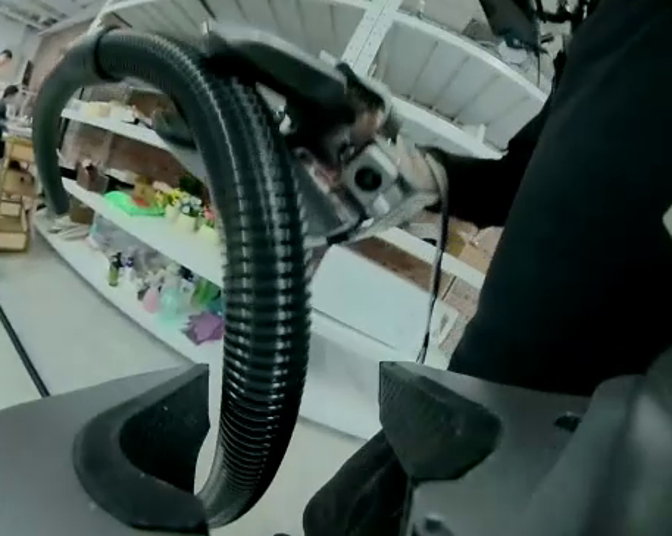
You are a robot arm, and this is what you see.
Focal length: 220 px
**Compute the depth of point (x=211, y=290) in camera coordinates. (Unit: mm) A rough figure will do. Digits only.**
1182

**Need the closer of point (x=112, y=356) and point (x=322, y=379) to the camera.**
point (x=112, y=356)

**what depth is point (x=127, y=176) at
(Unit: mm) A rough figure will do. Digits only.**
1108

